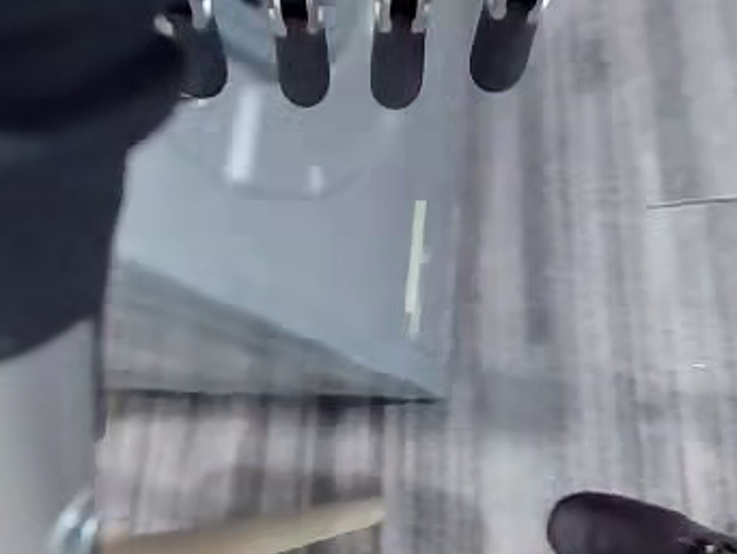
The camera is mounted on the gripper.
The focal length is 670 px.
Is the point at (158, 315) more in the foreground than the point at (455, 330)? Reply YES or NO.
YES
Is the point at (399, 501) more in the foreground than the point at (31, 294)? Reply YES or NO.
NO
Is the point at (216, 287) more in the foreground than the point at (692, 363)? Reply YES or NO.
YES
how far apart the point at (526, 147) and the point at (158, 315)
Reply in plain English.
Estimated: 16.8 inches.
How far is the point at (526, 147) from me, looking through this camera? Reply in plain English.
It's 25.6 inches away.
